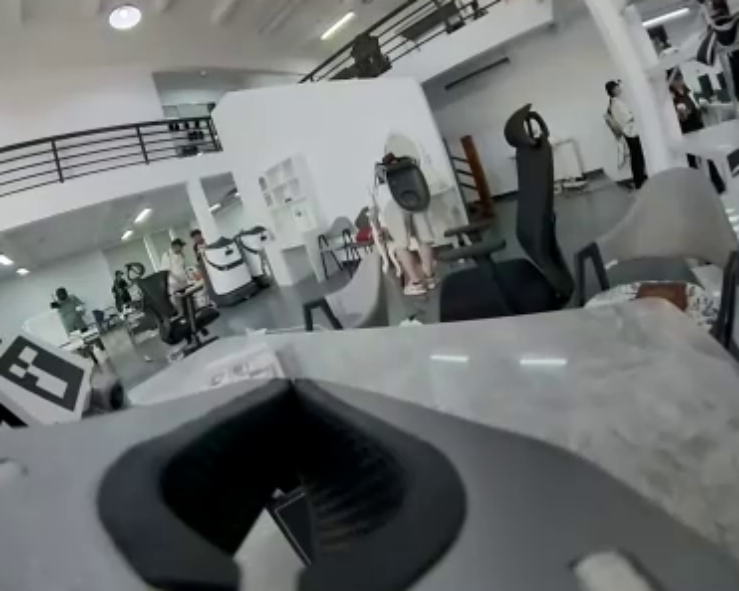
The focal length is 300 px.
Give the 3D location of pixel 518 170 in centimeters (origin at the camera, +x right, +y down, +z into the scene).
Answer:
(75.8, -57.5, 137.5)

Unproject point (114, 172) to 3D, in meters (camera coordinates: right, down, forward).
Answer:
(-4.120, -1.890, 3.458)

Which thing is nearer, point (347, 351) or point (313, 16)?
point (347, 351)

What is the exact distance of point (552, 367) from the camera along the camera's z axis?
43.8 centimetres

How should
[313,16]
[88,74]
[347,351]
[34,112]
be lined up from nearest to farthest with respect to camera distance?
1. [347,351]
2. [34,112]
3. [88,74]
4. [313,16]

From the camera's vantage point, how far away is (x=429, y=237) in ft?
9.21

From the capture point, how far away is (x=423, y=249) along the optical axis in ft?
9.36

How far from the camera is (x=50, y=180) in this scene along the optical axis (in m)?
2.70

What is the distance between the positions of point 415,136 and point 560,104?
2.87 m

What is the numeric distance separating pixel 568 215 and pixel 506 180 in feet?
5.96

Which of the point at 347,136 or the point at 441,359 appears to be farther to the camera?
the point at 347,136

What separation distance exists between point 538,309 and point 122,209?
19.888 ft

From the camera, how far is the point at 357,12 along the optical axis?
5.93 metres

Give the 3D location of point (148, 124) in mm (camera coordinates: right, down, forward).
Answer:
(-3931, -3021, 3847)

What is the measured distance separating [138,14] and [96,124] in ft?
6.69

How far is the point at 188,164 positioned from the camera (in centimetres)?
451.5

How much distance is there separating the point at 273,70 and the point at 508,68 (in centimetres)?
575.3

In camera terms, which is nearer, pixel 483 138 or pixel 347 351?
pixel 347 351

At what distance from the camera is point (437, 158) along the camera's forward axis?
3.30 meters

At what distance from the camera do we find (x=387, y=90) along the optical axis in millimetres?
3200

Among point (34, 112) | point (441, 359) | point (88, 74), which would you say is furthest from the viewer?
point (88, 74)

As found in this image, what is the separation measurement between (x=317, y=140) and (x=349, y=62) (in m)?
2.76

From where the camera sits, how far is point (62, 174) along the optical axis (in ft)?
9.24
